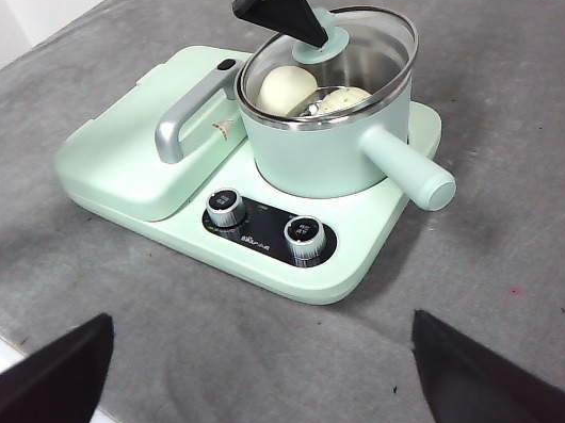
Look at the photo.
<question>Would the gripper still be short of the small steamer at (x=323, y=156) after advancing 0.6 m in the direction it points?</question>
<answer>no</answer>
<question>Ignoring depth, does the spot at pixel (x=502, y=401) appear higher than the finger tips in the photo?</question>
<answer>no</answer>
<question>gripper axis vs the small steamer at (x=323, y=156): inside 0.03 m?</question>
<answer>no</answer>
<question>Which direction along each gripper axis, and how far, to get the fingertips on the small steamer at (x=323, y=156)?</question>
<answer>right: 0.051 m, then down: 0.029 m, then forward: 0.286 m</answer>
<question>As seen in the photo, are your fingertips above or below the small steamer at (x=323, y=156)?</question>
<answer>below</answer>
